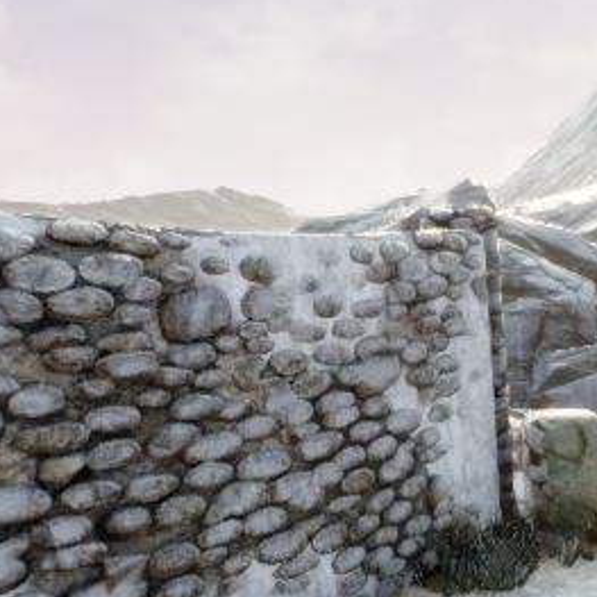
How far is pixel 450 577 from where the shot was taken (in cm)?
592

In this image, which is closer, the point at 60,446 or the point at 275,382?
the point at 60,446

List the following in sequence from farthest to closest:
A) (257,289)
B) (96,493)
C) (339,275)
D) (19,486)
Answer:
1. (339,275)
2. (257,289)
3. (96,493)
4. (19,486)

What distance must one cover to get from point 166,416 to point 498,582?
312 cm

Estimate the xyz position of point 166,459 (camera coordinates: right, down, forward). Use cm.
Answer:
(-82, 102, 456)

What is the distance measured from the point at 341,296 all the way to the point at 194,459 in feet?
5.76

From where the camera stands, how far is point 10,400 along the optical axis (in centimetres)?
396

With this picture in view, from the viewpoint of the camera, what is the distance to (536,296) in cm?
1560

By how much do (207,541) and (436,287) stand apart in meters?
3.00

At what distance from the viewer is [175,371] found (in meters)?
4.64

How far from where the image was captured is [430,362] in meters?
6.30

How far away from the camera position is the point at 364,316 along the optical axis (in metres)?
5.80

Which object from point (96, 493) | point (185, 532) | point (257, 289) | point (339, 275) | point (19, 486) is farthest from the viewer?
point (339, 275)

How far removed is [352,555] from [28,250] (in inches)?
130

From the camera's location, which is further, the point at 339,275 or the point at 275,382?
the point at 339,275

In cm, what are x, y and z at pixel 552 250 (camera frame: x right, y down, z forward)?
(617, -111, 1753)

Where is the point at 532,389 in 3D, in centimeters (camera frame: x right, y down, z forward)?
(469, 185, 1443)

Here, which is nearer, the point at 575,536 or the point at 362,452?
the point at 362,452

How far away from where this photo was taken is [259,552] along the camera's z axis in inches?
196

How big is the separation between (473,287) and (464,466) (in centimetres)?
165

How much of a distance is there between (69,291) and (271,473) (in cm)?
191

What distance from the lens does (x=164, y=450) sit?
4.55 metres

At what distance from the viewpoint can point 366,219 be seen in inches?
1003
